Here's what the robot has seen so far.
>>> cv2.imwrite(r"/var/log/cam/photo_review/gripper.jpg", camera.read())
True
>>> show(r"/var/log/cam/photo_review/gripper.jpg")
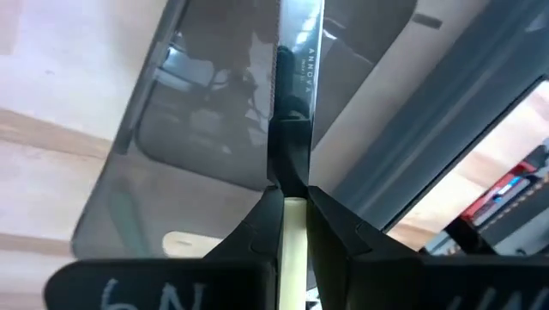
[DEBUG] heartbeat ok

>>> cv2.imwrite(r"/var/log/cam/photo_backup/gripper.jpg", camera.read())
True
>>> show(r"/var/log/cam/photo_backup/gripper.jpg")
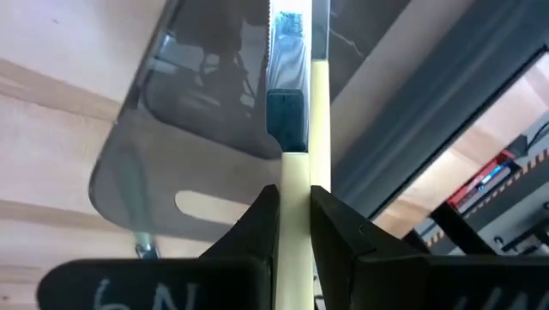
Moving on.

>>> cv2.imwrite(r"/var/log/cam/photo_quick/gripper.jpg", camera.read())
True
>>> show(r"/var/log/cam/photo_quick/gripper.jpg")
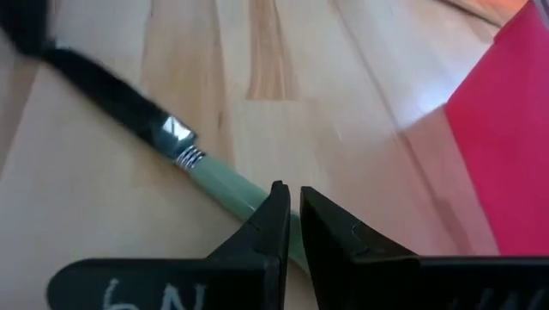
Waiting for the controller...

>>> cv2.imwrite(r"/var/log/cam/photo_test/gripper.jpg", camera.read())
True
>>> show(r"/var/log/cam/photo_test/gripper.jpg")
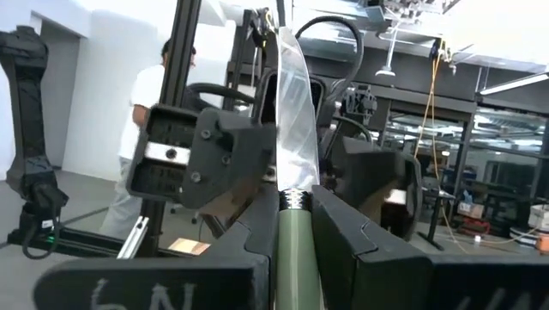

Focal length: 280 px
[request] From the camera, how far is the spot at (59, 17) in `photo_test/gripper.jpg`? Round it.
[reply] approx. 363 centimetres
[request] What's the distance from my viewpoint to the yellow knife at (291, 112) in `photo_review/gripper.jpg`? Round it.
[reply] approx. 10 centimetres
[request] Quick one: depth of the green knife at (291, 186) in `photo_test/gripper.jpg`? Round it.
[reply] approx. 10 centimetres
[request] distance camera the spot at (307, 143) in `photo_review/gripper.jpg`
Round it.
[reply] approx. 10 centimetres
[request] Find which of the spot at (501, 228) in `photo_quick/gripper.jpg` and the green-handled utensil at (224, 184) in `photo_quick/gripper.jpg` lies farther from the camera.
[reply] the spot at (501, 228) in `photo_quick/gripper.jpg`
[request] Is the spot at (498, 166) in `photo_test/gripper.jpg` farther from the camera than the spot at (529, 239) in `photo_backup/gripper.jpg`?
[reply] yes
